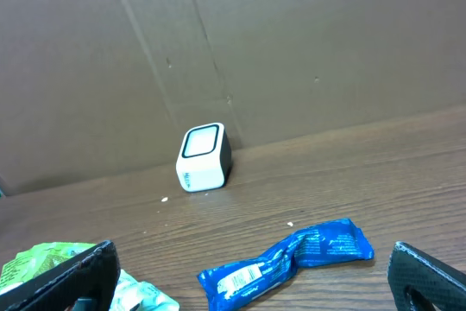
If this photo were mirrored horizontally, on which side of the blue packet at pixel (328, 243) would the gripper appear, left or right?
right

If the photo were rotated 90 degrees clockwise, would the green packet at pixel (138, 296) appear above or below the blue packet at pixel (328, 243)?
above

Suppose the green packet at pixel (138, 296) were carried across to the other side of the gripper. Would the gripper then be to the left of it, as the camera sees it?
yes

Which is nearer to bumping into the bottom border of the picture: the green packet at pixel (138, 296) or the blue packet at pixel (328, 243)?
the green packet

